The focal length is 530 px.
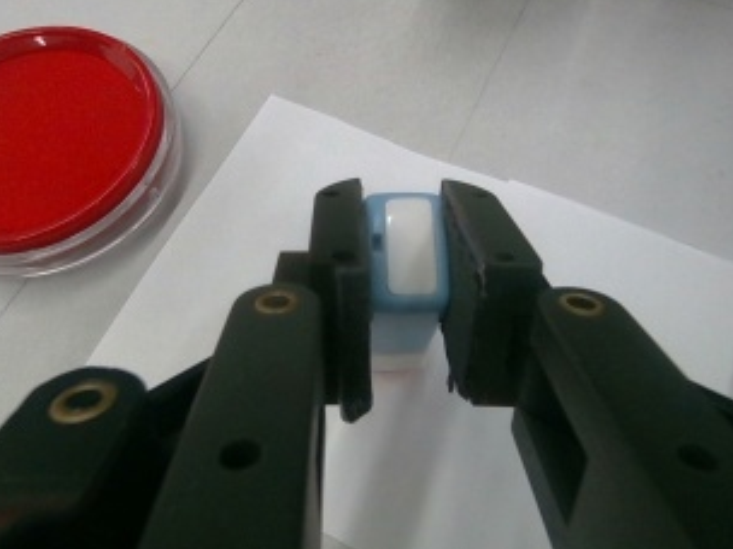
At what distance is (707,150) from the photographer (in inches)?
6.16

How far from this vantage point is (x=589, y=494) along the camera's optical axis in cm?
6.2

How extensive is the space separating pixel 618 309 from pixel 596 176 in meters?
0.089

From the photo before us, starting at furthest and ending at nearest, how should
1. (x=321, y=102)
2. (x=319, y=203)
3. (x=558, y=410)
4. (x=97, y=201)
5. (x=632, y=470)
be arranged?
(x=321, y=102) > (x=97, y=201) > (x=319, y=203) > (x=558, y=410) > (x=632, y=470)

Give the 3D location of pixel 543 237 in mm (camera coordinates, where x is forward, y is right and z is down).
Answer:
(146, 49, -10)

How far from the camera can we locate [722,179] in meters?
0.152

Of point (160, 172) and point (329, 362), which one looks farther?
point (160, 172)

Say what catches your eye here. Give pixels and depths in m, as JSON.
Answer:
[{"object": "stamp", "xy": [403, 256], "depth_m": 0.103}]

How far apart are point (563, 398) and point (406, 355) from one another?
0.174 feet

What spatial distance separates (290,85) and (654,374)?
0.464 ft

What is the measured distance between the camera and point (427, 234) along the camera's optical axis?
0.105 m

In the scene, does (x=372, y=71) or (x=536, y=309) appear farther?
(x=372, y=71)

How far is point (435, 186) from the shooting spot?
15.3 cm

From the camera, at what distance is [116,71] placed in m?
0.156

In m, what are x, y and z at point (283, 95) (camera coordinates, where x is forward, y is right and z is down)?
(0.167, -0.027, -0.057)

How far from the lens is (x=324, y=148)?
0.159 metres

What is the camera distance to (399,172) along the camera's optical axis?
15.5cm
